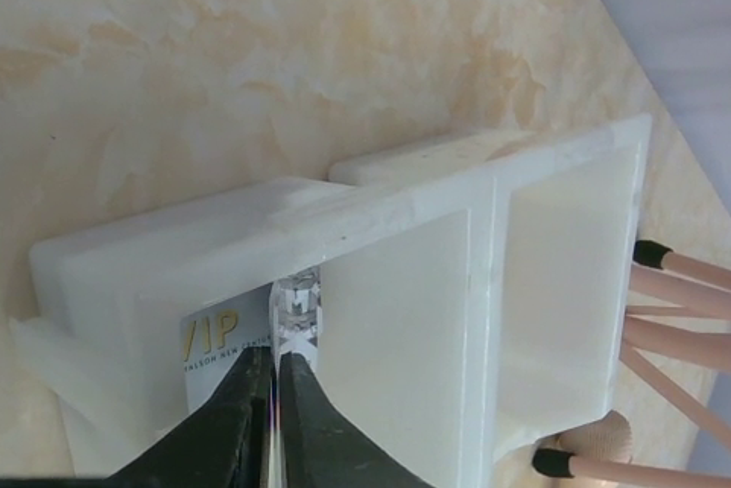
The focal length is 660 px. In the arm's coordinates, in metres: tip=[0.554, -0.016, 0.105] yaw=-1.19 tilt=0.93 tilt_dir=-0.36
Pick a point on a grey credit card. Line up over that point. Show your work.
Grey credit card: pixel (210, 354)
Where the gripper would land: (99, 302)
Gap right in the picture ≈ 0.024 m
Gap up in the picture ≈ -0.016 m
Picture right, in the arm's axes = (cos(yaw), sin(yaw)) = (cos(-1.19), sin(-1.19)) = (0.372, -0.928)
Picture up, in the arm's axes = (-sin(yaw), cos(yaw)) = (0.928, 0.372)
Move = gap right × picture right + gap up × picture up = 0.024 × (0.372, -0.928) + (-0.016) × (0.928, 0.372) = (-0.006, -0.028) m
Goal = tip + move = (0.554, -0.016) + (-0.006, -0.028) = (0.548, -0.044) m
Length of the move = √((-0.006)² + (-0.028)²) = 0.029 m
Already lined up (within 0.02 m)? 0.029 ≥ 0.02, so no
